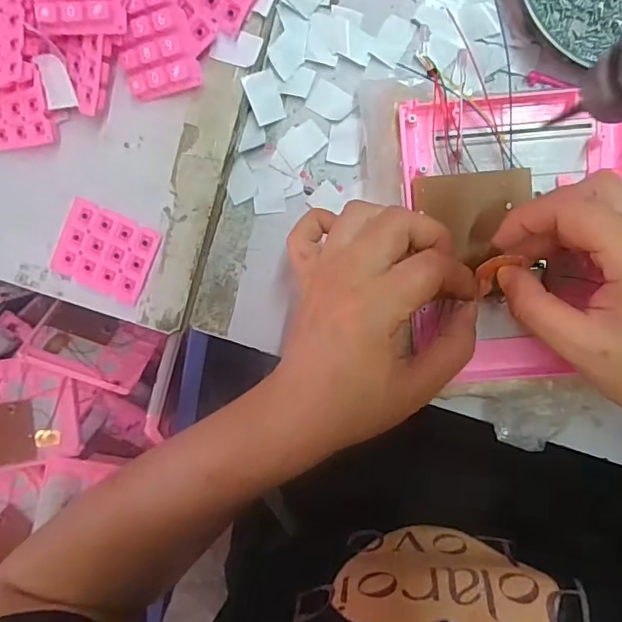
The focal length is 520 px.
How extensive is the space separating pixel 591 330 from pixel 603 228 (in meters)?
0.046

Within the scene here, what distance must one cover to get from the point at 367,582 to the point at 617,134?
0.267 meters

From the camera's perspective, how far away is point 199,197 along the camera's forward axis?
33.5 centimetres

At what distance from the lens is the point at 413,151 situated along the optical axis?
0.287m

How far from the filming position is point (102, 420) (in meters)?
0.767

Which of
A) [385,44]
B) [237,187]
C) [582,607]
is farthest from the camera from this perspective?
[237,187]

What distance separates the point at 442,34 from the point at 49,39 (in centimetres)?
22.8

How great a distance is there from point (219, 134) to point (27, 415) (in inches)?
21.14

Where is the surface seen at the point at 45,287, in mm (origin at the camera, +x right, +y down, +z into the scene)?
(-170, -17, 369)

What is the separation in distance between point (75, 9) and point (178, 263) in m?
0.150

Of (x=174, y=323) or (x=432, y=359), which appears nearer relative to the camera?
(x=432, y=359)

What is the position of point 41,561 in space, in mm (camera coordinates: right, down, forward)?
(-150, 141, 333)

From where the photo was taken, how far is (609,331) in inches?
8.18

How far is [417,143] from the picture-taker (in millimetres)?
286

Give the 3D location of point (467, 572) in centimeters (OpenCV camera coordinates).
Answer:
(7.5, 12.4, 24.6)

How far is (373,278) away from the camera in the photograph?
0.790 feet

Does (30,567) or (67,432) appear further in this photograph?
(67,432)

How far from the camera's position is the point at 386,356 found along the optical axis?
237mm

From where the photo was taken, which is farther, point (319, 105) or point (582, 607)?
point (319, 105)

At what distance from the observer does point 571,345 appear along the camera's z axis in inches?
8.63

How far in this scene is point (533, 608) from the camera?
22.5 centimetres

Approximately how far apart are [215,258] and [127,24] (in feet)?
0.474

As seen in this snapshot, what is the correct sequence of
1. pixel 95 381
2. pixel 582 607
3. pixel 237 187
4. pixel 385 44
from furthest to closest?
pixel 95 381 > pixel 237 187 > pixel 385 44 > pixel 582 607
